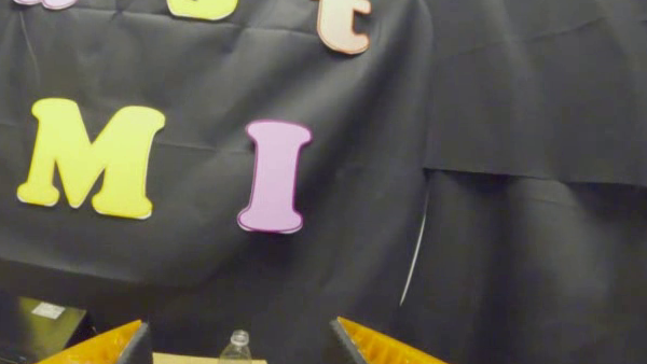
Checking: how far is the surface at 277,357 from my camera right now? Approximately 83.2 centimetres.
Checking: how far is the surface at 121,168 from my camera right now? Approximately 67.3 centimetres.
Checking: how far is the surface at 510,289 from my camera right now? Approximately 62.9 centimetres.
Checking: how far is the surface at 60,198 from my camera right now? Approximately 61.4 centimetres.
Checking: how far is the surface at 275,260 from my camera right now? Approximately 81.2 centimetres.
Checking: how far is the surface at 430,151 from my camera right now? Approximately 91.6 centimetres.
